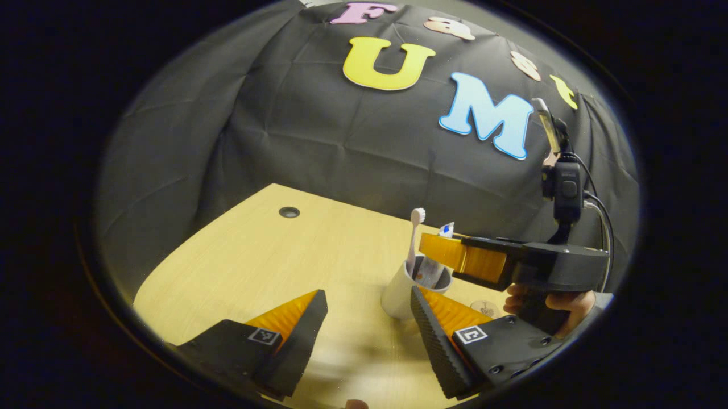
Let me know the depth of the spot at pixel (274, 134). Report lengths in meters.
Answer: 0.585
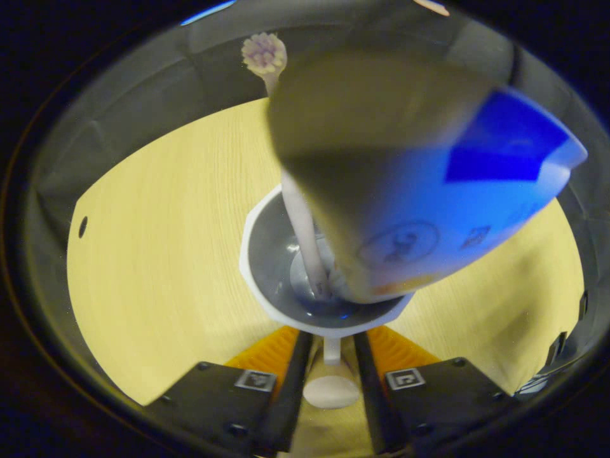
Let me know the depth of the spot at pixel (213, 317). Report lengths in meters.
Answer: 0.137
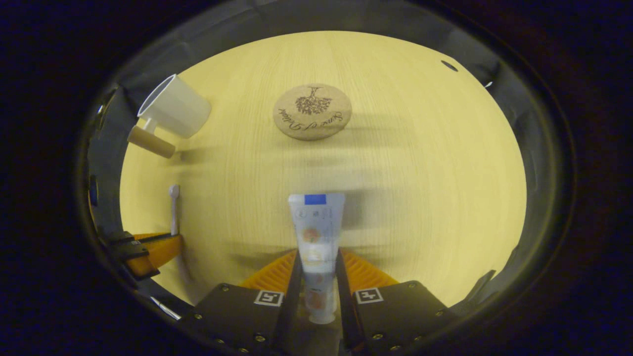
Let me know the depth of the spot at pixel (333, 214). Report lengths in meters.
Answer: 0.118
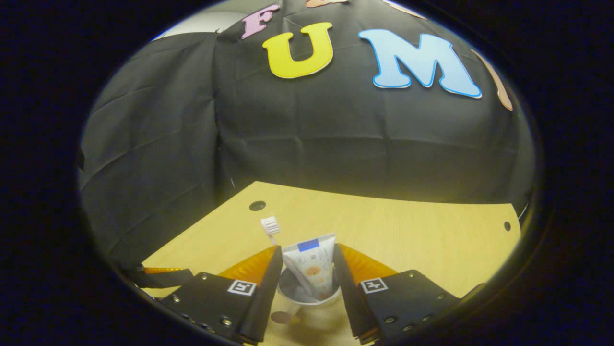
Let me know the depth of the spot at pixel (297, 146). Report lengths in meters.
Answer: 0.572
